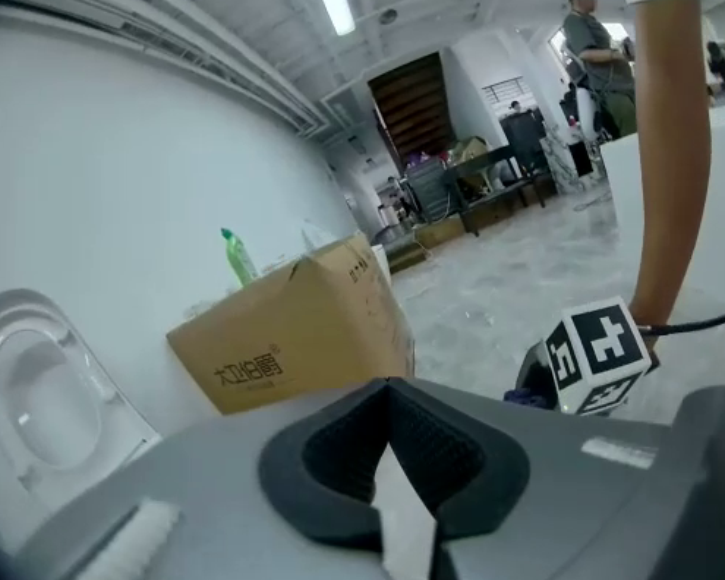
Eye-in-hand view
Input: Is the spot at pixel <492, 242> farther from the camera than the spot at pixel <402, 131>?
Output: no
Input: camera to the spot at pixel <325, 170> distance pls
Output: 3.58 m
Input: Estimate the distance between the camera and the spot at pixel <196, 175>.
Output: 1.12 m
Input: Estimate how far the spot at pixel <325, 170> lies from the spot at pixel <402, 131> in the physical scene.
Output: 1.63 m
